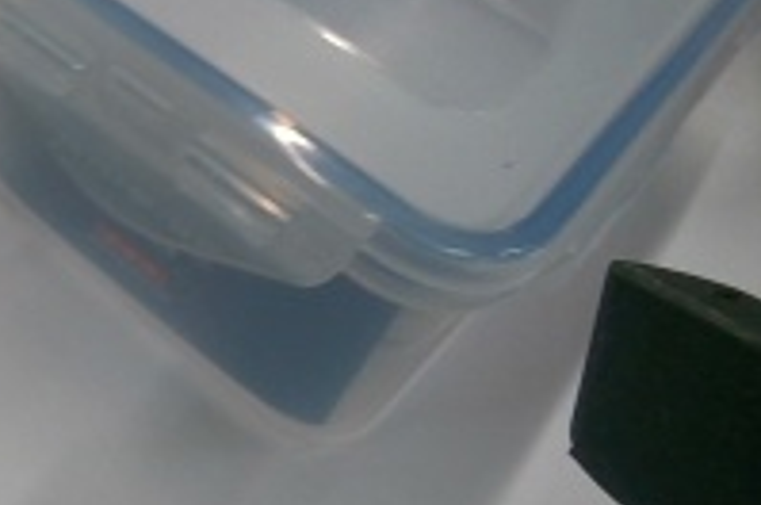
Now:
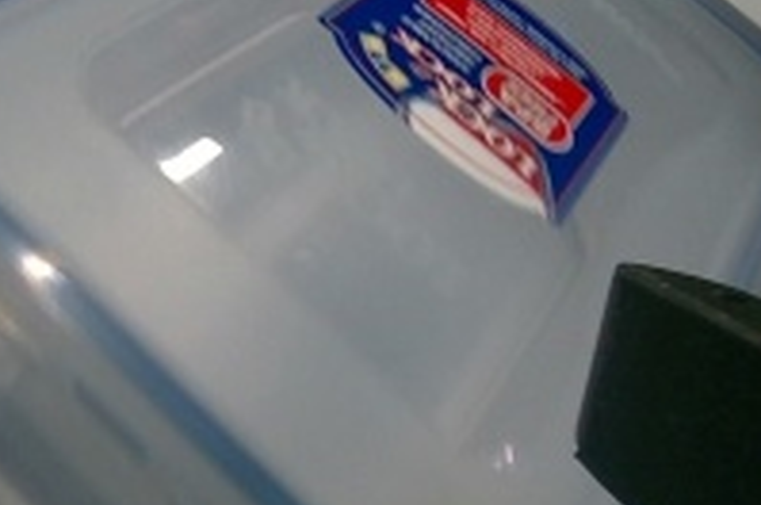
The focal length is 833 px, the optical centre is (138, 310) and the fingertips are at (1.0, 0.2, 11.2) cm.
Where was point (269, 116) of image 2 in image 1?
out of view
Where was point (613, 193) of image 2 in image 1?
out of view
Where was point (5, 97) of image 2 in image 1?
out of view
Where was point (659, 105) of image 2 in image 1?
out of view
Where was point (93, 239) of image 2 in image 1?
out of view
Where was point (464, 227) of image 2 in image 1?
out of view
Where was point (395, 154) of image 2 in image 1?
out of view
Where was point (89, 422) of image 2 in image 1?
[129, 102]
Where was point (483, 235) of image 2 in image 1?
out of view
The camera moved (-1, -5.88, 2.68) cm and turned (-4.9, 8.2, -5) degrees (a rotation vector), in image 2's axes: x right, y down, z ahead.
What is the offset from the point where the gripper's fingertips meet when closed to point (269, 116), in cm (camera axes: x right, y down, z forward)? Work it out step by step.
Match in image 1: out of view, so can't triangulate
Depth ~ 12.4 cm
Right of the camera = (x - centre x) * depth / focal length = (269 - 138) * 12.4 / 833 = 2.0 cm
Down from the camera = (y - centre y) * depth / focal length = (116 - 310) * 12.4 / 833 = -2.9 cm
Offset = (right, down, depth) - fingertips = (2.0, -2.9, 12.4) - (1.0, 0.2, 11.2) = (1.0, -3.1, 1.2) cm
If I closed now, would that point be between the fingertips? no
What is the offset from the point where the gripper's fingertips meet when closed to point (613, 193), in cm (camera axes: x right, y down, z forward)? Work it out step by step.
Match in image 1: out of view, so can't triangulate
Depth ~ 14.3 cm
Right of the camera = (x - centre x) * depth / focal length = (613 - 138) * 14.3 / 833 = 8.2 cm
Down from the camera = (y - centre y) * depth / focal length = (193 - 310) * 14.3 / 833 = -2.0 cm
Offset = (right, down, depth) - fingertips = (8.2, -2.0, 14.3) - (1.0, 0.2, 11.2) = (7.2, -2.2, 3.1) cm
If I closed now, would that point be between the fingertips? no
